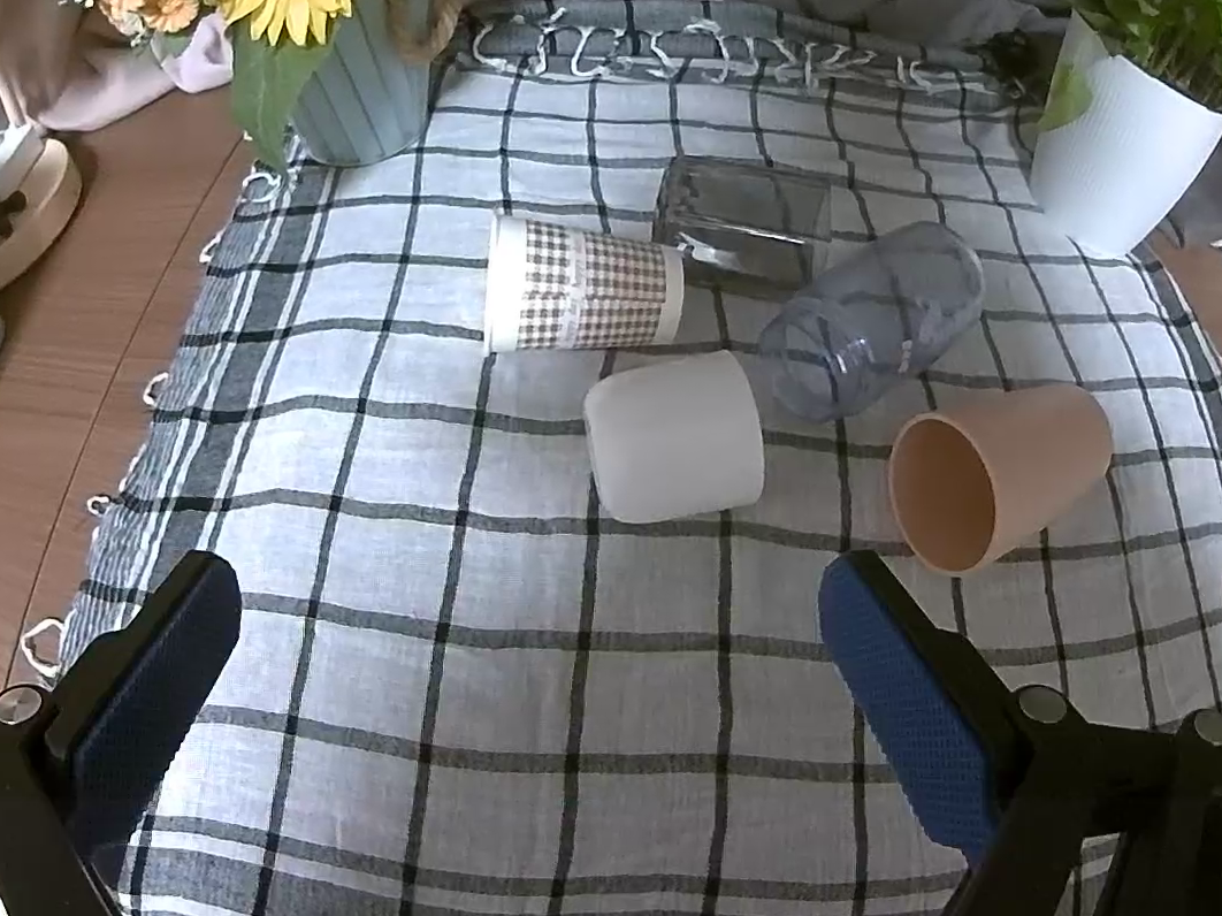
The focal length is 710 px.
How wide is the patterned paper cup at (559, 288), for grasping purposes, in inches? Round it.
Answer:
2 inches
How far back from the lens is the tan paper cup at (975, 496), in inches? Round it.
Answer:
11 inches
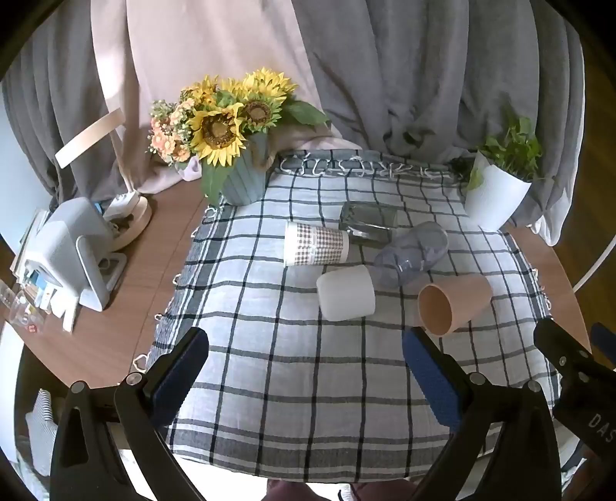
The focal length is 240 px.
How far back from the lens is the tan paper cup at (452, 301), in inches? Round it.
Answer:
10 inches
